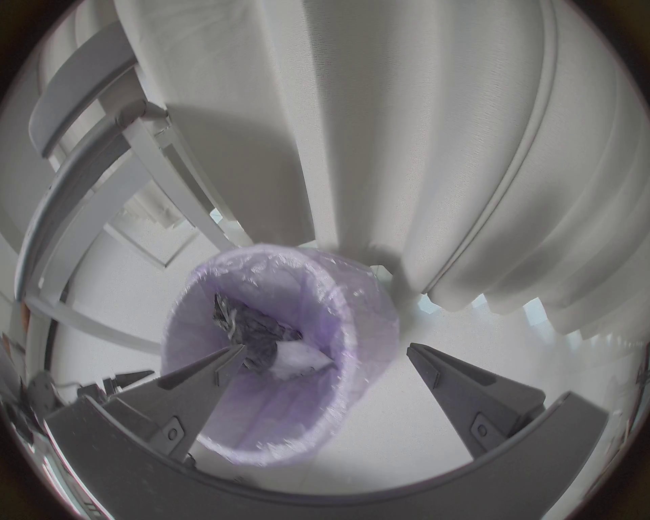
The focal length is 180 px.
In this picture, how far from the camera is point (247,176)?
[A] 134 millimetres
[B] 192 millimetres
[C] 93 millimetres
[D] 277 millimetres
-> D
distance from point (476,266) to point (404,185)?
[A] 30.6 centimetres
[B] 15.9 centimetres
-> B
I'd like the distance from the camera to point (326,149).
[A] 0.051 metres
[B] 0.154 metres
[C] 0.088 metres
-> B
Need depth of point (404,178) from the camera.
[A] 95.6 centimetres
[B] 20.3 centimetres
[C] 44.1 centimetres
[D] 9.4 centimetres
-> B
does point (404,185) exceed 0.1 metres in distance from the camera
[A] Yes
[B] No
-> A
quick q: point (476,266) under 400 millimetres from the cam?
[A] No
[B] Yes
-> B
